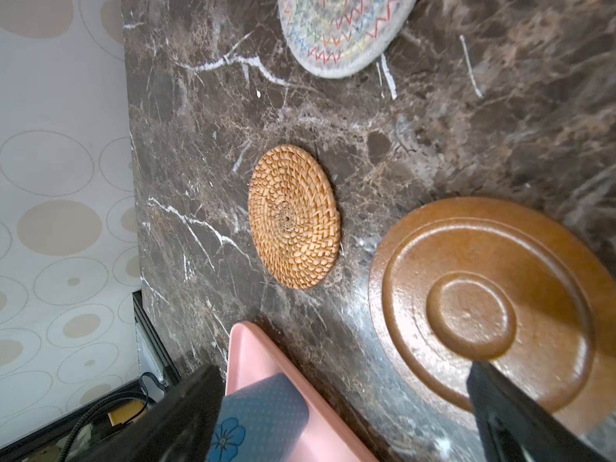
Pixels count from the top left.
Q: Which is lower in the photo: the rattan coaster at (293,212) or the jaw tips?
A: the jaw tips
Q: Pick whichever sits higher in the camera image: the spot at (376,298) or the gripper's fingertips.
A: the spot at (376,298)
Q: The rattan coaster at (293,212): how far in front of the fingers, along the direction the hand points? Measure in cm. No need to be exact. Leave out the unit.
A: 12
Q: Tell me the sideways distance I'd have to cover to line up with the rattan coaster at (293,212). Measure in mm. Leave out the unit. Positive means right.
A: -38
